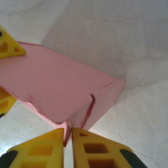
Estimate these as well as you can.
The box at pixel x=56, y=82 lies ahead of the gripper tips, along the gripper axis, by 0.028m.
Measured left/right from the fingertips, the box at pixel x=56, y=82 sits 0.008m to the left.
